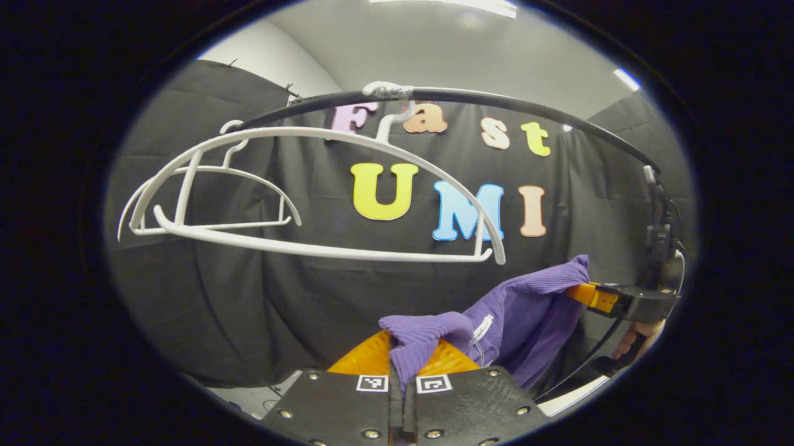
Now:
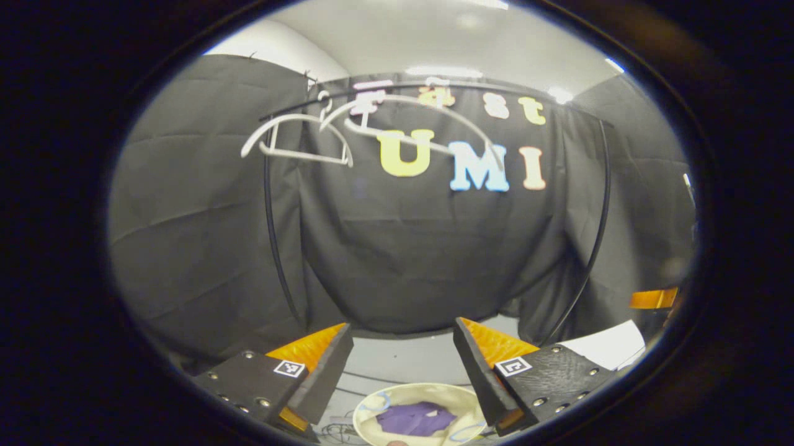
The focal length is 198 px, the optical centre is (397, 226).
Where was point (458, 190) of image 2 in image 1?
[443, 240]
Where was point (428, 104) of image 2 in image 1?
[415, 130]
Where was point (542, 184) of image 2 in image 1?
[542, 231]
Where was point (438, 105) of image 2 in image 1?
[427, 132]
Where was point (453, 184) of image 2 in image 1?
[436, 234]
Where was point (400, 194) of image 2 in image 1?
[373, 241]
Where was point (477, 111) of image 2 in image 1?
[473, 140]
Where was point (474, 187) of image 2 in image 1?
[461, 237]
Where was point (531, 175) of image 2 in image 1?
[530, 220]
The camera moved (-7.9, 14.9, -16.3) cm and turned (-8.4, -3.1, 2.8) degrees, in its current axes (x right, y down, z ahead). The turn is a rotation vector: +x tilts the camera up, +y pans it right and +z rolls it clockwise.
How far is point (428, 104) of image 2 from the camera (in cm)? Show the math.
Match in image 1: (415, 130)
Lens distortion: too large to triangulate
Estimated depth ≈ 102.9 cm
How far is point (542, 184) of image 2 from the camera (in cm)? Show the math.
Match in image 1: (542, 231)
Lens distortion: too large to triangulate
Estimated depth ≈ 97.4 cm
